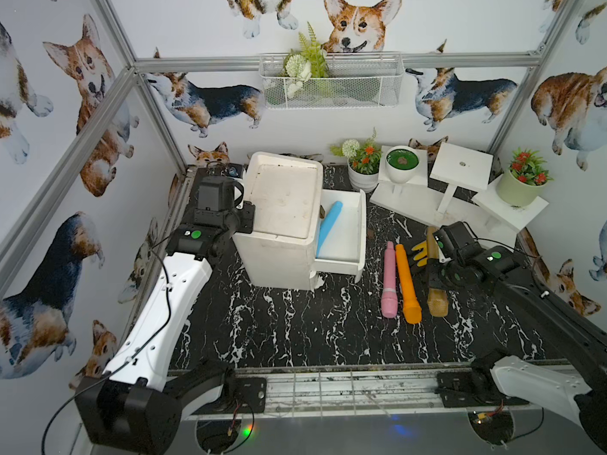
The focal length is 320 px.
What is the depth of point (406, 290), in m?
0.89
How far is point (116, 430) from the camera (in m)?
0.41
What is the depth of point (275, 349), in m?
0.82
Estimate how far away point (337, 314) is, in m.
0.88
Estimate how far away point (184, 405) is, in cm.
50.1
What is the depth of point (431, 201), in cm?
111.5
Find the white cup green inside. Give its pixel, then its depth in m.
(401, 162), 0.925 m
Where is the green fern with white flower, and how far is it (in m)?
(298, 70), 0.835 m
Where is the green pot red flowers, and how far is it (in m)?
(518, 186), 0.845 m
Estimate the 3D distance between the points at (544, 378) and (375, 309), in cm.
41.0
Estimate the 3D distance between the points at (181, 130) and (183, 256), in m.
0.77
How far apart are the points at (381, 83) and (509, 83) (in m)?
0.47
